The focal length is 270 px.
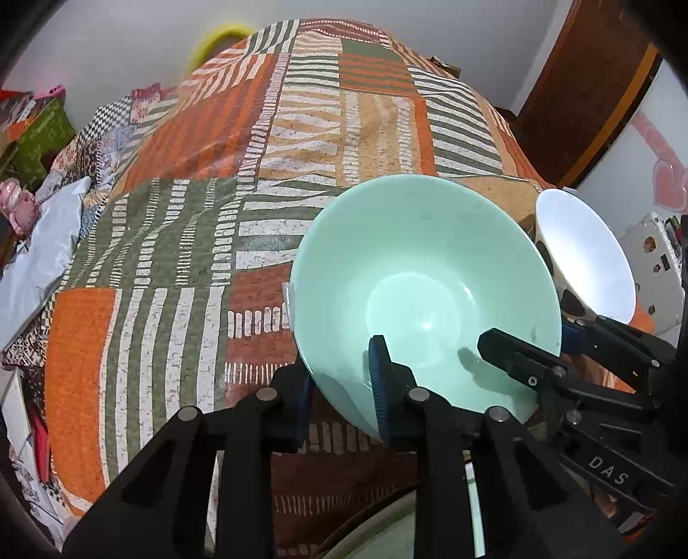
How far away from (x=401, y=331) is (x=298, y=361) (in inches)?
2.80

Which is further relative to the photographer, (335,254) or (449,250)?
(449,250)

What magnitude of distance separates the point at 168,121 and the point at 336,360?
388 millimetres

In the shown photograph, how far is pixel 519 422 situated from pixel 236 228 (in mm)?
195

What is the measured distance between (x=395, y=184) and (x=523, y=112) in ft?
7.72

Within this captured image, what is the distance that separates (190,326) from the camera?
0.14 m

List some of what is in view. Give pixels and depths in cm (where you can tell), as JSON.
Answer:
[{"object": "bedspread", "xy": [301, 151], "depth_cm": 23.8}, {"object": "mint green bowl", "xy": [426, 293], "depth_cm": 15.6}, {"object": "brown door", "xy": [581, 86]}, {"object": "white bowl", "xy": [589, 258]}]

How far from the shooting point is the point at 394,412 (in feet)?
0.23

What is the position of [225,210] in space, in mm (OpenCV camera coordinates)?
(-93, -52, 188)

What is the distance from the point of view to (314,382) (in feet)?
0.29

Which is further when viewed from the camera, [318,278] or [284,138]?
[284,138]

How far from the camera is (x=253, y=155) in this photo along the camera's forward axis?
8.95 inches

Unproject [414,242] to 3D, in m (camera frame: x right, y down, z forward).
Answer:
(0.043, -0.021, 0.156)

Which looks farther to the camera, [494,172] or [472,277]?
[494,172]

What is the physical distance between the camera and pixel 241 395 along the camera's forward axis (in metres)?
0.13

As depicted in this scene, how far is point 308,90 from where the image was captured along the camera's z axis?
0.28 metres

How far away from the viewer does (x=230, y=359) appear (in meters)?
0.14

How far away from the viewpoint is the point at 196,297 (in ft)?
0.51
